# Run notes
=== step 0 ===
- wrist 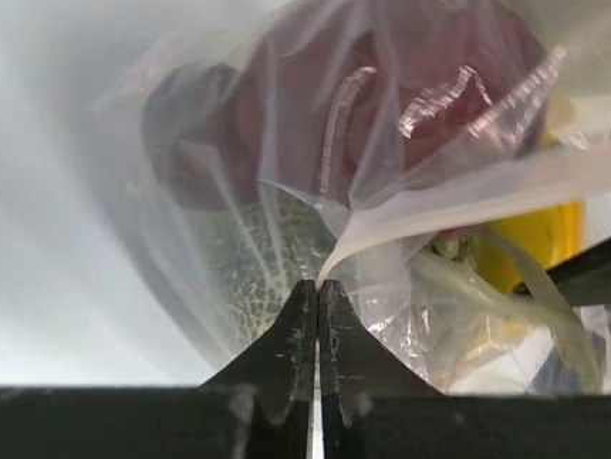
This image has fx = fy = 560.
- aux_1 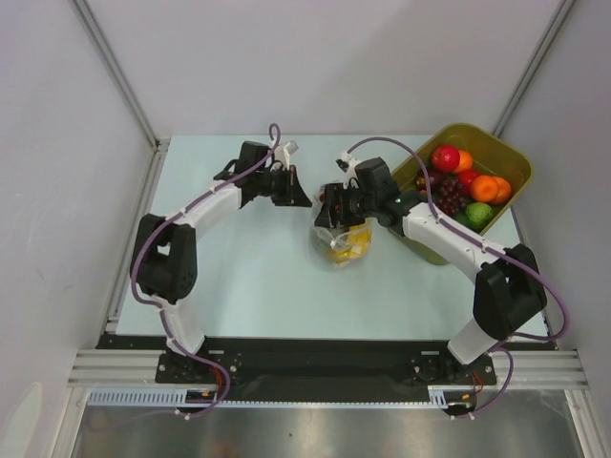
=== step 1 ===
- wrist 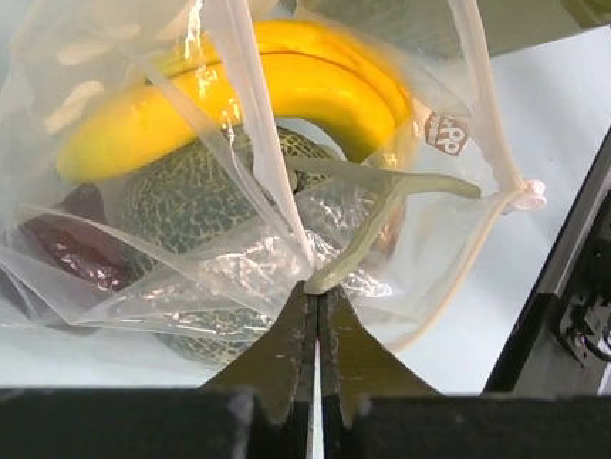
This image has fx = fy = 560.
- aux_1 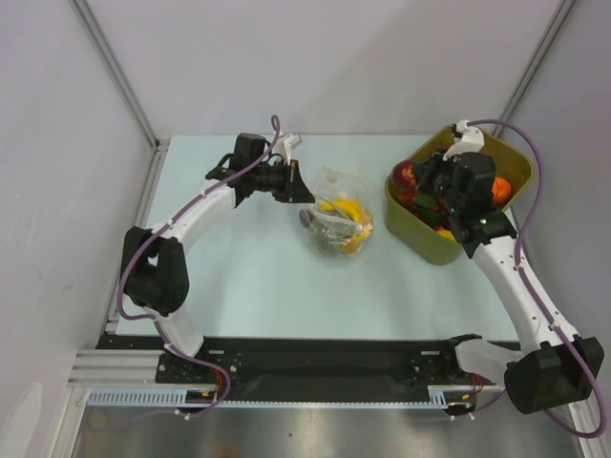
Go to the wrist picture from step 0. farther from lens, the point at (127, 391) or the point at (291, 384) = point at (291, 384)
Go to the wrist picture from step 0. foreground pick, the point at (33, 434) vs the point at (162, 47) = point at (33, 434)
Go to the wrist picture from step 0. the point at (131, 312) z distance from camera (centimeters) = 25
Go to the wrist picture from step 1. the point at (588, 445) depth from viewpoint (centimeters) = 3
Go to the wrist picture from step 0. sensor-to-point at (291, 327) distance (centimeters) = 11
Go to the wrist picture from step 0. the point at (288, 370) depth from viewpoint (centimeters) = 9
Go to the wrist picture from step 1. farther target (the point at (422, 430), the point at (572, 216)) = point at (572, 216)
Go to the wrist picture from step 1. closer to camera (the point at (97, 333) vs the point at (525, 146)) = point at (97, 333)
